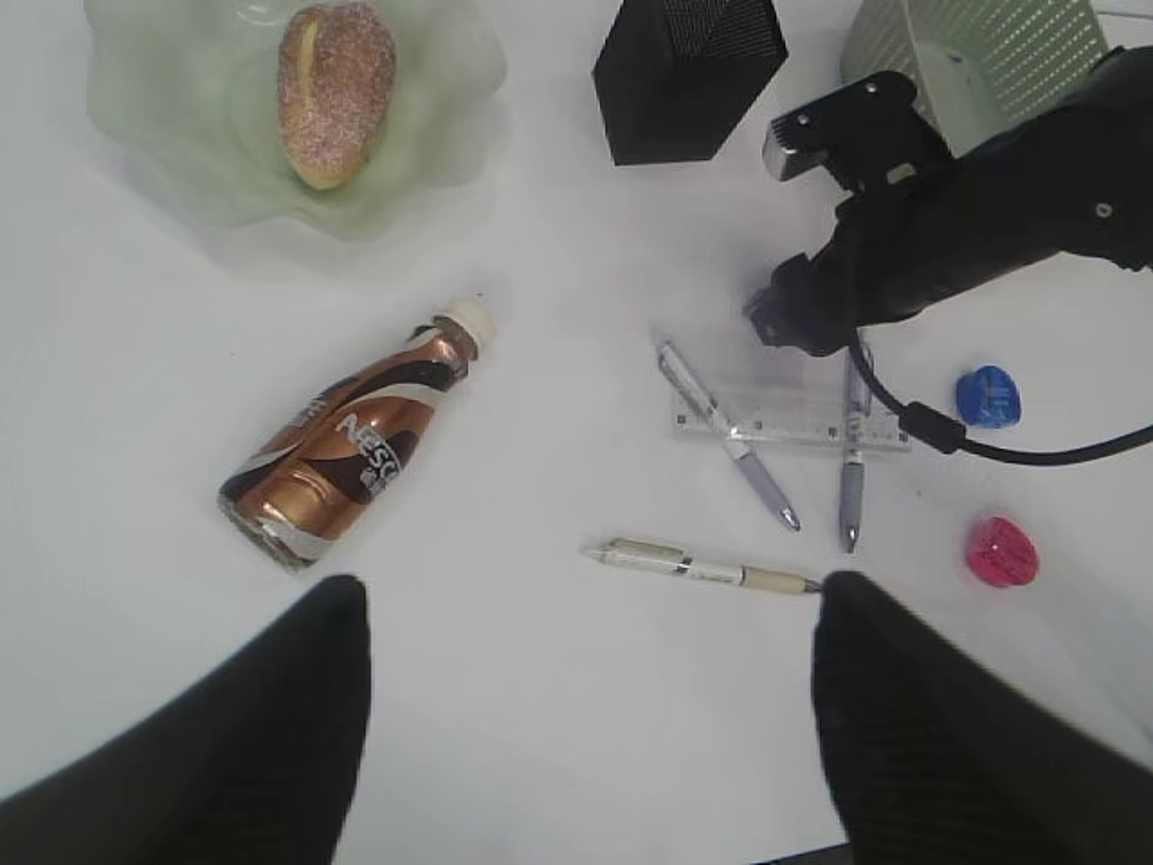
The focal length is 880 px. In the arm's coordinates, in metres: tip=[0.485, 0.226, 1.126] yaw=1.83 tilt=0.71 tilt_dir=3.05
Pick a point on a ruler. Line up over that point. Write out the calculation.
Ruler: pixel (793, 431)
Going straight down, the gripper lands at: (384, 661)
Offset right in the image ~ 0.237 m
Offset up in the image ~ 0.138 m
Image right, in the arm's axes = (cos(yaw), sin(yaw)) = (cos(1.83), sin(1.83)) = (-0.256, 0.967)
Image up, in the arm's axes = (-sin(yaw), cos(yaw)) = (-0.967, -0.256)
Move = offset right * image right + offset up * image up = 0.237 * (-0.256, 0.967) + 0.138 * (-0.967, -0.256) = (-0.194, 0.194) m
New position = tip + move = (0.485, 0.226) + (-0.194, 0.194) = (0.291, 0.420) m
Distance to move = sqrt((-0.194)**2 + 0.194**2) = 0.274 m
Lined up already (within 0.02 m)? 0.274 >= 0.02, so no
